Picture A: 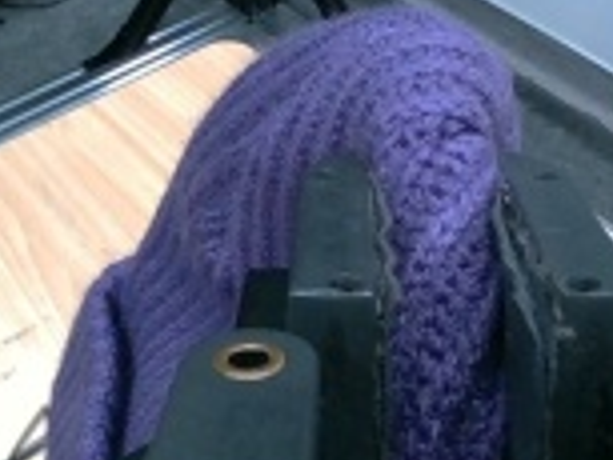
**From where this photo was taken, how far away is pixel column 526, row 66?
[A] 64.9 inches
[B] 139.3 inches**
A

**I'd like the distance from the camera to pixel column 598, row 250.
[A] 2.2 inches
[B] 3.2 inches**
B

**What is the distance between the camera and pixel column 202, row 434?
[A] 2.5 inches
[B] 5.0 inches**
A

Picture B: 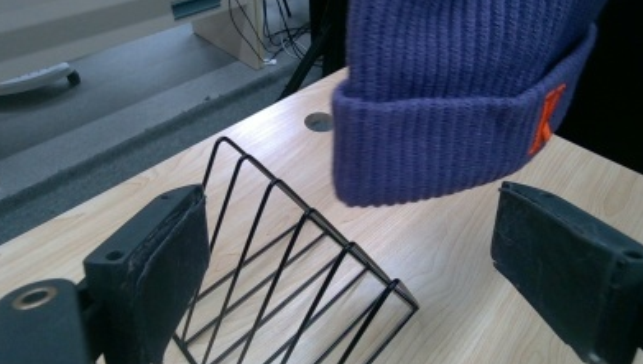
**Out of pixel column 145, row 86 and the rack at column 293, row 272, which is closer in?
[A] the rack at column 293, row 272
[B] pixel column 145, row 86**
A

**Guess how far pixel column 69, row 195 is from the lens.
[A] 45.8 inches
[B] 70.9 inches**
A

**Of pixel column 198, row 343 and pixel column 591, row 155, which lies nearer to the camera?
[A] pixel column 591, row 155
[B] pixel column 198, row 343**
B

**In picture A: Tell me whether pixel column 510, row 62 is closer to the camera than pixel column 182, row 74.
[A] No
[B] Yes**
A

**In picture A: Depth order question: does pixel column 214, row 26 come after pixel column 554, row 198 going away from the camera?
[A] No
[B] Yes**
B

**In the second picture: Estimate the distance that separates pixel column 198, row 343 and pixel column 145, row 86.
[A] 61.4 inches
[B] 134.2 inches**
A

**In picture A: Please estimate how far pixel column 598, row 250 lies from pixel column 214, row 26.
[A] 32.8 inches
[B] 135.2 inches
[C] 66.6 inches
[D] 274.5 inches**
C

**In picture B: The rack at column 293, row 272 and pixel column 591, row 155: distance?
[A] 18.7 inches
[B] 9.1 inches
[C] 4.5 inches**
A

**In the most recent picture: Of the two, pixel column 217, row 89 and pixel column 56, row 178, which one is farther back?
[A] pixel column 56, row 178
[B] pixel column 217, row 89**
B

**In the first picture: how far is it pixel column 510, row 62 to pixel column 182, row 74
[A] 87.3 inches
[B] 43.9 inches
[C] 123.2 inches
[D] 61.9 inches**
B

